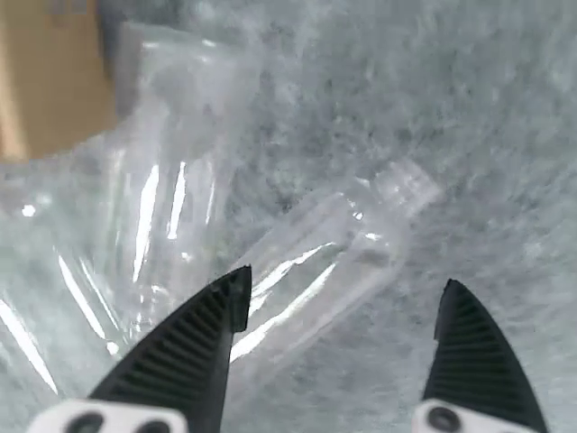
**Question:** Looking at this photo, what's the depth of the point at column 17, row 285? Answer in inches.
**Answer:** 7.2 inches

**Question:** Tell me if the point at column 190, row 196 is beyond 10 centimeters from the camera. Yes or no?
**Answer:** yes

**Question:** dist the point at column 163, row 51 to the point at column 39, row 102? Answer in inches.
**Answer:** 2.0 inches

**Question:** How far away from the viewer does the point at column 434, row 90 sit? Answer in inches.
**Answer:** 5.9 inches

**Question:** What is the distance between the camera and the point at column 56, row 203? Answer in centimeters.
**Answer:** 16.8 centimeters

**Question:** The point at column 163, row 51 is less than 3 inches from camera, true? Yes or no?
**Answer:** no

